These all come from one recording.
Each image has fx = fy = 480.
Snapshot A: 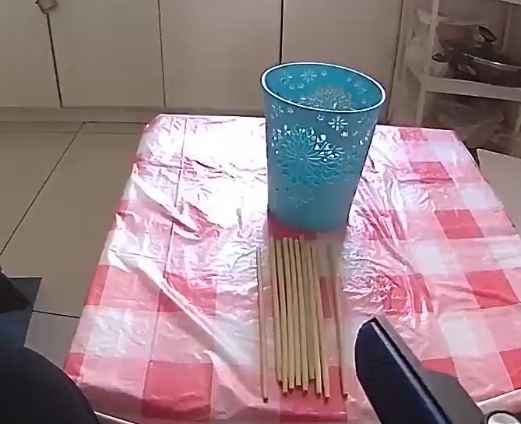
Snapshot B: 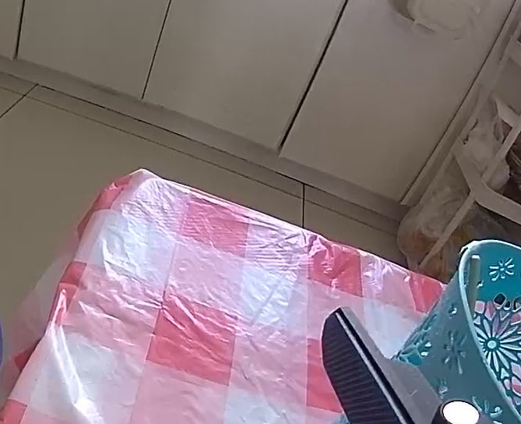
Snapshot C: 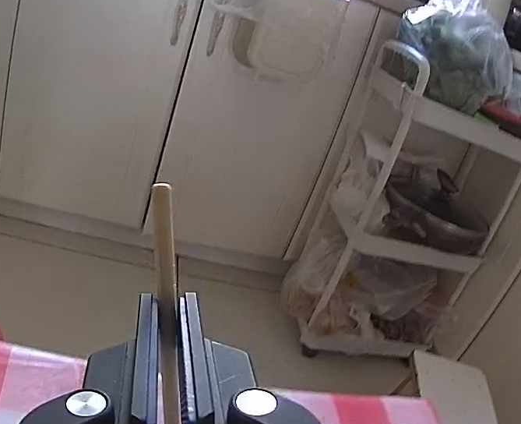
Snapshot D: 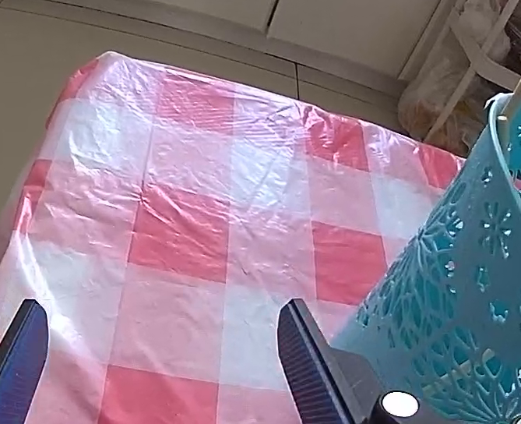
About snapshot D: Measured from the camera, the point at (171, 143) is 30.3 centimeters away.
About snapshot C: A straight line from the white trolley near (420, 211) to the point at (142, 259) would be 66.9 centimeters long.
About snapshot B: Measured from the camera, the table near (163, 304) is 30.9 centimeters away.
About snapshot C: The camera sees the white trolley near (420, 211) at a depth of 93.6 centimeters.
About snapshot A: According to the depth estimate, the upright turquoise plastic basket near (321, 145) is 47.1 centimeters from the camera.
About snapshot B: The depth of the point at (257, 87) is 111.8 centimeters.
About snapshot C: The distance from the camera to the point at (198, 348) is 10.1 centimeters.
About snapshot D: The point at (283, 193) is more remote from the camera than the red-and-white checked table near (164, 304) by 7.6 centimeters.
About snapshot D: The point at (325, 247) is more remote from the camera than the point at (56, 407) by 11.5 centimeters.
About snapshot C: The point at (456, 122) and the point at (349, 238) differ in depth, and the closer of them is the point at (456, 122).
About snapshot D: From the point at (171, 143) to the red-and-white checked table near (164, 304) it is 11.4 centimeters.
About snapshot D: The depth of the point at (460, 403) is 15.7 centimeters.
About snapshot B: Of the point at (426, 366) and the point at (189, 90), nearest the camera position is the point at (426, 366).
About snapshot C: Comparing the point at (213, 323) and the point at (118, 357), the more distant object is the point at (213, 323).
